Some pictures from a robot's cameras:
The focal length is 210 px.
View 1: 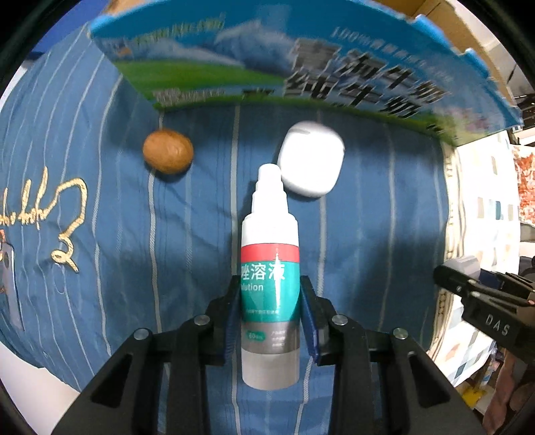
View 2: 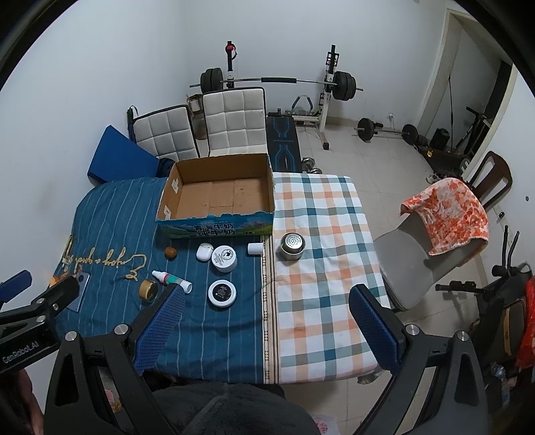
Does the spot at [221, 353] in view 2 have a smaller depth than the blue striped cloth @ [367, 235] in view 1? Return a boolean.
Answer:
False
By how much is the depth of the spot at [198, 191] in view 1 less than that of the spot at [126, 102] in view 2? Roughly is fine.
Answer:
71 centimetres
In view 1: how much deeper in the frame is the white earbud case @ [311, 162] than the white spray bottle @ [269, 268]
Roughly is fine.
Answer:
2 centimetres
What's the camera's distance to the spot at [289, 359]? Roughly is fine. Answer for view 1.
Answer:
9 centimetres
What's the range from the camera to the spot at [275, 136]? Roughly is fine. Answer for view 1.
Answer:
13 centimetres
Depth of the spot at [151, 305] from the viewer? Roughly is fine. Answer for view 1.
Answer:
12 centimetres
